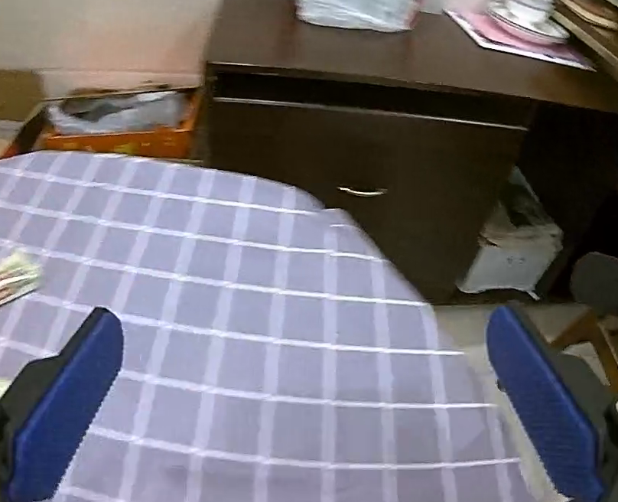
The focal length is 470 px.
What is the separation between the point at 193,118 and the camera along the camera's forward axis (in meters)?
0.996

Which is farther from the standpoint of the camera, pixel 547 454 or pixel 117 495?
pixel 117 495

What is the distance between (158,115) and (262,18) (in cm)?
31.5

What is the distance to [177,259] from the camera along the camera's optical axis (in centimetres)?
31.3

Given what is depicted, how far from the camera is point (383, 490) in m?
0.225

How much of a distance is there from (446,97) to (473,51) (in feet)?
0.624

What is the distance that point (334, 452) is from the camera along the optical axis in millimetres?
238

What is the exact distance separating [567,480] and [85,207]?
0.348 meters

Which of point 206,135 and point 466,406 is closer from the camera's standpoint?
point 466,406

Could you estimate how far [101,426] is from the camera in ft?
0.738

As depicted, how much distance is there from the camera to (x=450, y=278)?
1072 mm

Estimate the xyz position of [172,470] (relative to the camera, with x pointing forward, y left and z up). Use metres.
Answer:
(0.217, 0.068, -0.115)

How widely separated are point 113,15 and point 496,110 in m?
0.885

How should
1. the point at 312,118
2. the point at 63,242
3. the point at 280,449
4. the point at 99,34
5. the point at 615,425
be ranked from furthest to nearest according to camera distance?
the point at 99,34, the point at 312,118, the point at 63,242, the point at 280,449, the point at 615,425

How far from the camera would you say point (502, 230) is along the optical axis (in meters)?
1.060

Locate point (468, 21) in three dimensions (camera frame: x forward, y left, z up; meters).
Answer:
(0.948, -0.374, 0.516)

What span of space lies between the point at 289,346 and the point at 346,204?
616mm

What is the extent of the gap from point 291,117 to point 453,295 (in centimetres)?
69.2

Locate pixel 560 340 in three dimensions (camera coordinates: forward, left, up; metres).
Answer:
(0.894, -0.531, -0.206)

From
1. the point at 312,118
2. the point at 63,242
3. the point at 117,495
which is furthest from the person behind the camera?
the point at 312,118

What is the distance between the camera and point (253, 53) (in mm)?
689

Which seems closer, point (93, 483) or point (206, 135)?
point (93, 483)

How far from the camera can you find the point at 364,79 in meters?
0.694
